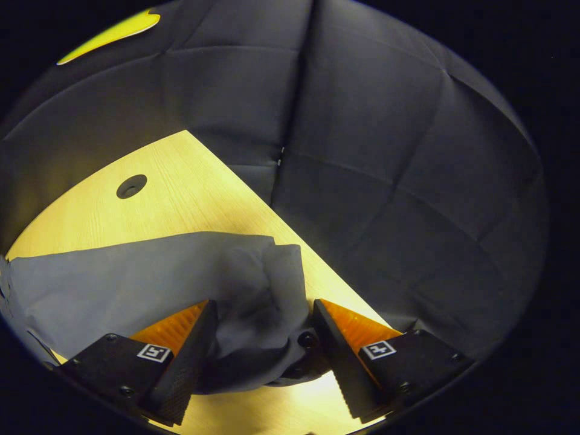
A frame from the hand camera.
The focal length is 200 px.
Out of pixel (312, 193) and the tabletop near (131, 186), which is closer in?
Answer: The tabletop near (131, 186) is the nearer one.
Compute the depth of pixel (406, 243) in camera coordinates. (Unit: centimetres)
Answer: Close to 43.9cm.
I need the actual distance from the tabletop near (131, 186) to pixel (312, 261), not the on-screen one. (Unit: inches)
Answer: Approximately 12.2in.
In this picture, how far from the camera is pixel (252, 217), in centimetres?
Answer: Depth: 22.7cm.
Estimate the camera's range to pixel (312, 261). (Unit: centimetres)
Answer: 19.3cm, roughly.
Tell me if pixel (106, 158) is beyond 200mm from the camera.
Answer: Yes.
